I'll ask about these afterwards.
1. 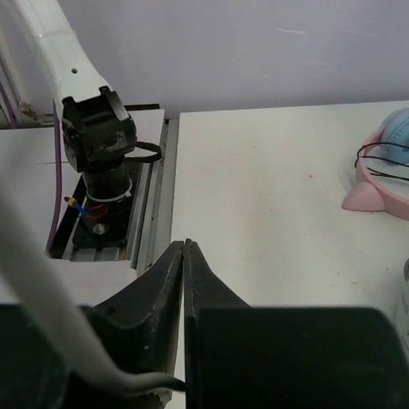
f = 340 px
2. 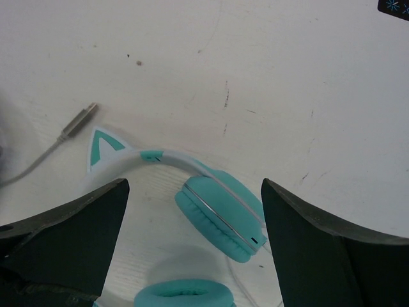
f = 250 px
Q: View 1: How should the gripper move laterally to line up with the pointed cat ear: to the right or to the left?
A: right
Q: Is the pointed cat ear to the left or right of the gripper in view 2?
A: left
